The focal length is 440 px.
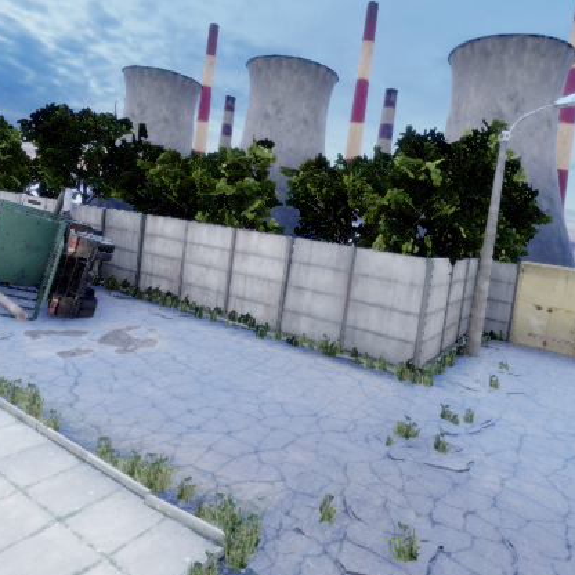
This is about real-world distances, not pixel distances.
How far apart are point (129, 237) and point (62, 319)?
726cm

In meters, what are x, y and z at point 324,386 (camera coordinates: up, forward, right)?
(-2.67, 12.52, 1.05)

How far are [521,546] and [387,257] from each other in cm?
949

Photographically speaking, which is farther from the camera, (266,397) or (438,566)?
(266,397)

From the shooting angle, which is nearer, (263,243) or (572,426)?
(572,426)

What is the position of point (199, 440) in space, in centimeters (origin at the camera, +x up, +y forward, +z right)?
(-289, 898, -165)

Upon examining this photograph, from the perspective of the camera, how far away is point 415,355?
14629 millimetres

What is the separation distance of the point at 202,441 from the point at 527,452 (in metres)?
7.07

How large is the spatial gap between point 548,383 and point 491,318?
6.30 m

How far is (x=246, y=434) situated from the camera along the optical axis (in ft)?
30.8

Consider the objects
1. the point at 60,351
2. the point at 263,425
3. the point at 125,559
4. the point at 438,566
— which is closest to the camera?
the point at 125,559

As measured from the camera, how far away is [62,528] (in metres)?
6.40

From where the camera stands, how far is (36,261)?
1970cm

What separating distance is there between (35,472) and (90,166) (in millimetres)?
24598

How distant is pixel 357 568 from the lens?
6.10 metres

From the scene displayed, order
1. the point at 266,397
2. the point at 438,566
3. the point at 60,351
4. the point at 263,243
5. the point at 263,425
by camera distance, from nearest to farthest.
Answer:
the point at 438,566 < the point at 263,425 < the point at 266,397 < the point at 60,351 < the point at 263,243

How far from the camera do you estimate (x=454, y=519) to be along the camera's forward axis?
743cm

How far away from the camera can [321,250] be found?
54.5ft

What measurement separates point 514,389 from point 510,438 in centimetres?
394

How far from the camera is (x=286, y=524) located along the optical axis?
22.7 feet

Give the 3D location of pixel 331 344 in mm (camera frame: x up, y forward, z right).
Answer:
(-1905, 15379, 1535)

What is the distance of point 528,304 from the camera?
20225 millimetres

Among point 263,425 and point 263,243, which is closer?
point 263,425
